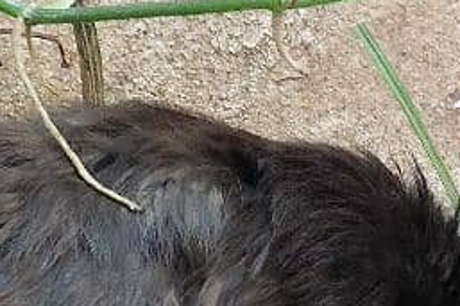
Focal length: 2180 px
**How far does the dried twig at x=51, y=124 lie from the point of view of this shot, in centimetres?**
The camera is 80.0 centimetres from the dried twig at x=51, y=124.

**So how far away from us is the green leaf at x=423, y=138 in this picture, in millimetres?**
Depth: 910 millimetres.

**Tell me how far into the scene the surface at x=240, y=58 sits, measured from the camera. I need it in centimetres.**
About 105.1 centimetres.

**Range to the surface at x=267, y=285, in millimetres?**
Depth: 821 millimetres.

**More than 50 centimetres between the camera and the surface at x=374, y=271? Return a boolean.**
true

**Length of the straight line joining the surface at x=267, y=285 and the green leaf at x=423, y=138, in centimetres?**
About 13.4 centimetres, straight-line.

